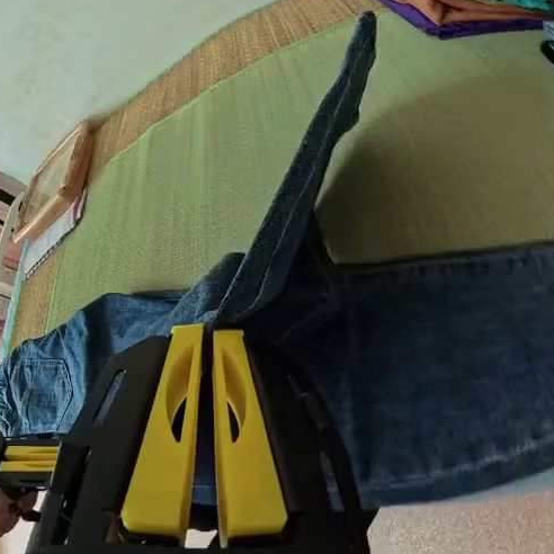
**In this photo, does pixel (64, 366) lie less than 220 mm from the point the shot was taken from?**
No

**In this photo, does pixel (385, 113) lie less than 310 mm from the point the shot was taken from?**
No

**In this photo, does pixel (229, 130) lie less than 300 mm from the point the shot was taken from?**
No

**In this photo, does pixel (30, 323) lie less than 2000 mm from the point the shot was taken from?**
Yes

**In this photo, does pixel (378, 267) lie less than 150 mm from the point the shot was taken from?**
No

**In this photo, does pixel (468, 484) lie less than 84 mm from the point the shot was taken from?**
No

